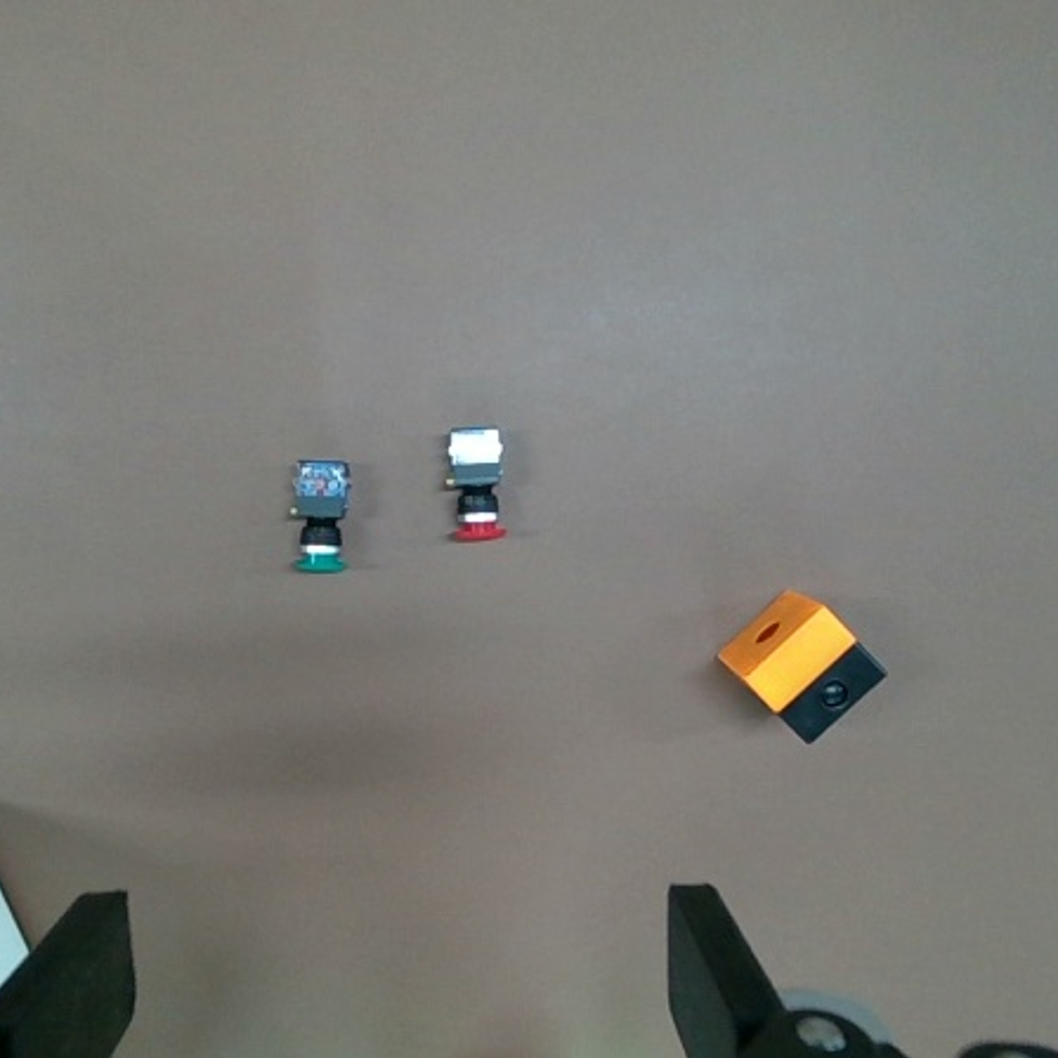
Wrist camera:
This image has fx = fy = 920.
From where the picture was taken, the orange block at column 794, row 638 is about 0.602 metres away.
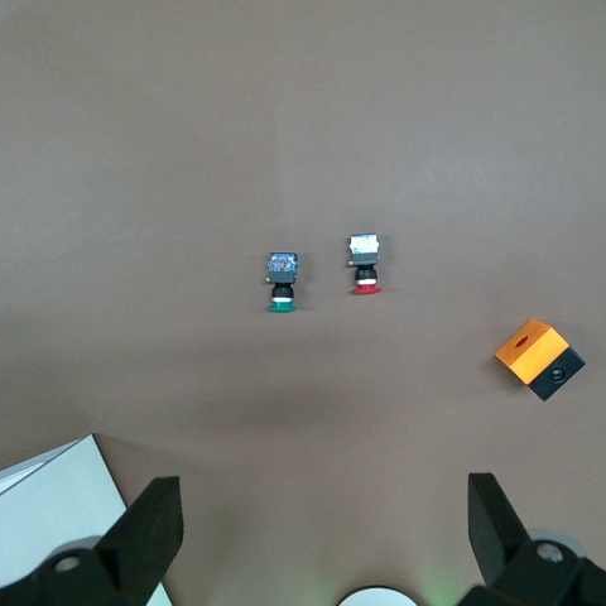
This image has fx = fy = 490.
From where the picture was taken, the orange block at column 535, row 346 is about 0.602 metres away.
